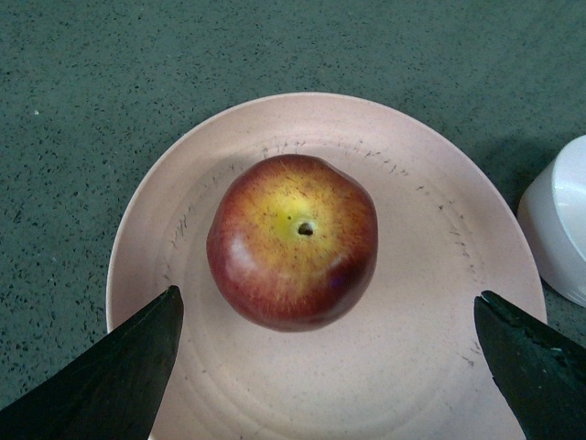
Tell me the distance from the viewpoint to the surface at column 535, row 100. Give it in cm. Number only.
30.0
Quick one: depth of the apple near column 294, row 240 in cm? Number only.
13.5
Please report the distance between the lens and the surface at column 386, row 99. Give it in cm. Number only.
27.1
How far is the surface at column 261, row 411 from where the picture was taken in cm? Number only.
17.1
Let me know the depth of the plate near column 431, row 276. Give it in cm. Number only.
21.3
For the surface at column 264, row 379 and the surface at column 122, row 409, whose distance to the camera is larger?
surface at column 264, row 379
